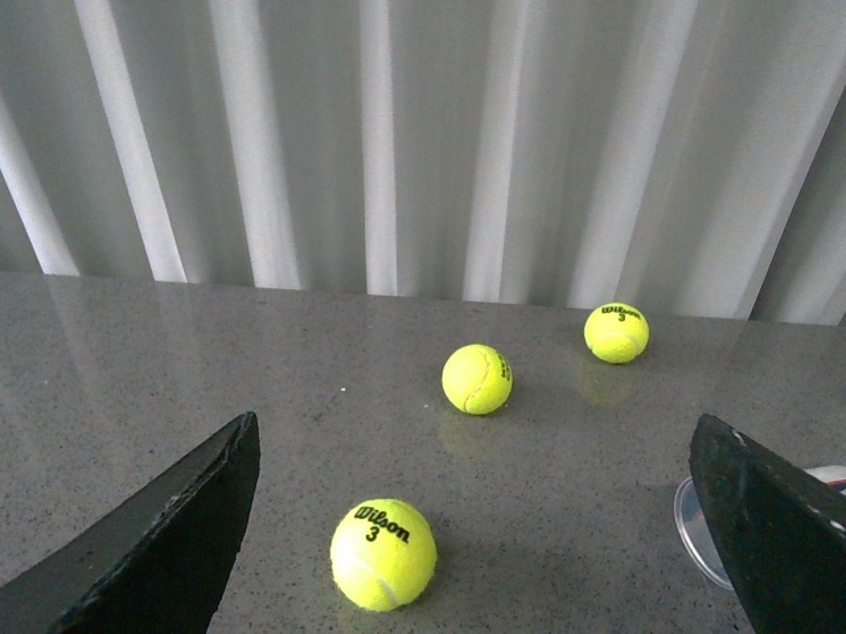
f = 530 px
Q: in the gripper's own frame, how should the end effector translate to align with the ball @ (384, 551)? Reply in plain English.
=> 3.2 cm left and 20.7 cm down, roughly.
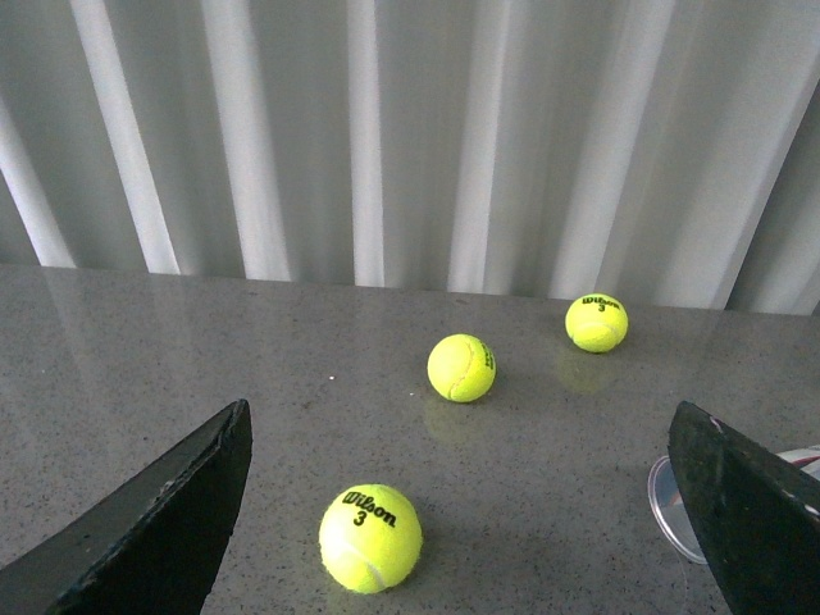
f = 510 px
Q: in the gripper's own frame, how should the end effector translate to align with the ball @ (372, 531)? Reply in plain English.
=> 3.2 cm left and 20.5 cm down, roughly.
